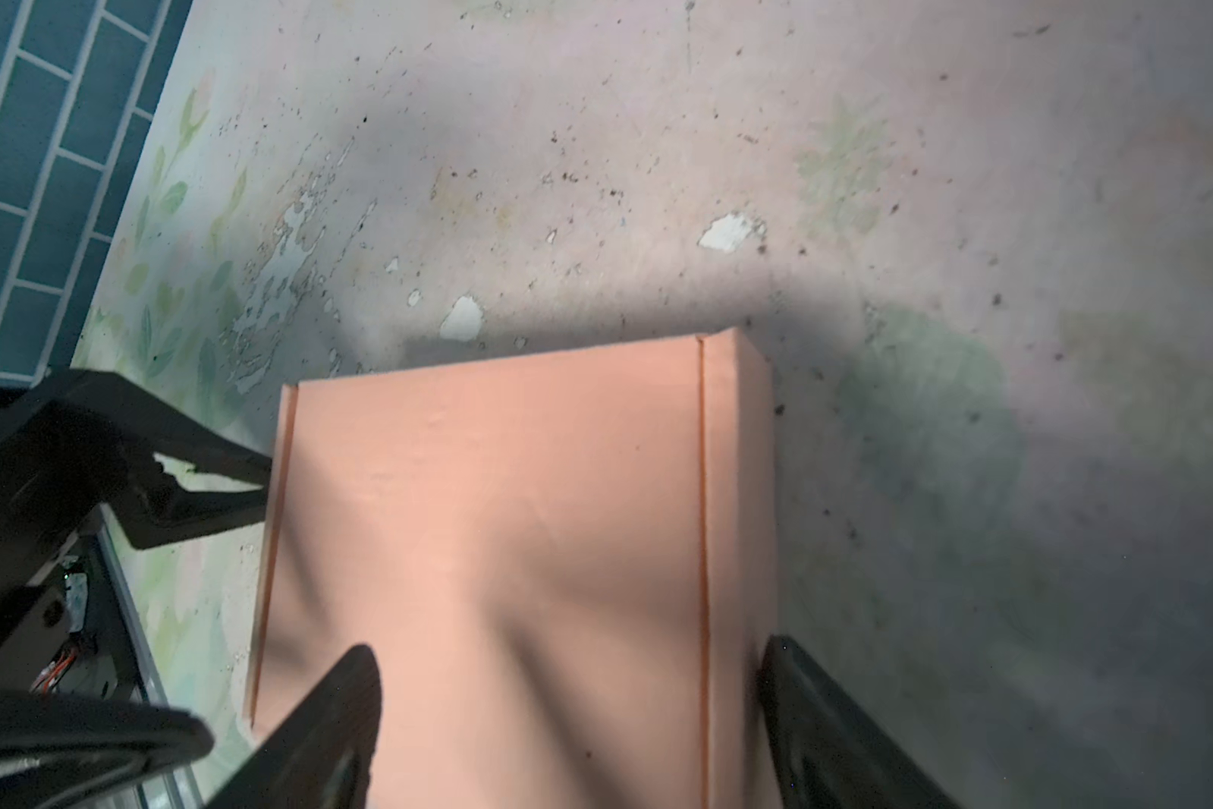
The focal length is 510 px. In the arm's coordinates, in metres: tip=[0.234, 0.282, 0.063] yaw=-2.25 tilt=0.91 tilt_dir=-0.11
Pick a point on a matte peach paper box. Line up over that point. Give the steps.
Matte peach paper box: pixel (521, 526)
Going straight down, the gripper lands at: (580, 659)
Offset right in the picture ≈ -0.015 m
Offset up in the picture ≈ 0.023 m
Picture right, in the arm's axes = (cos(yaw), sin(yaw)) = (cos(-2.25), sin(-2.25)) = (-0.628, -0.778)
Picture up, in the arm's axes = (-sin(yaw), cos(yaw)) = (0.778, -0.628)
Move = offset right × picture right + offset up × picture up = -0.015 × (-0.628, -0.778) + 0.023 × (0.778, -0.628) = (0.027, -0.003) m
Goal = tip + move = (0.234, 0.282) + (0.027, -0.003) = (0.261, 0.279) m
Length of the move = √(0.027² + (-0.003)²) = 0.027 m
Lined up before moving (within 0.02 m)? 0.027 ≥ 0.02, so no
